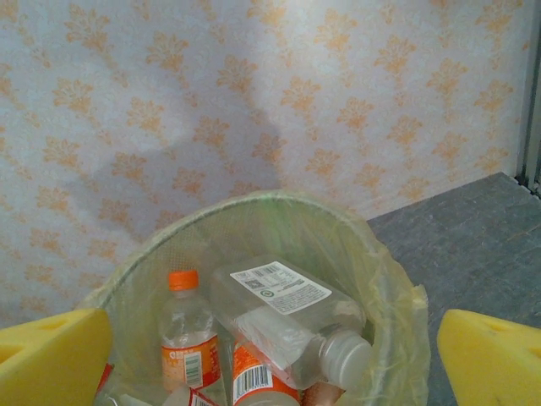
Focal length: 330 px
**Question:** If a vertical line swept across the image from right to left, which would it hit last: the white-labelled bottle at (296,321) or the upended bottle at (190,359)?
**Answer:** the upended bottle

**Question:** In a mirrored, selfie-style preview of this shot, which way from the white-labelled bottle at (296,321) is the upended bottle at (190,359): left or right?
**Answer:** right

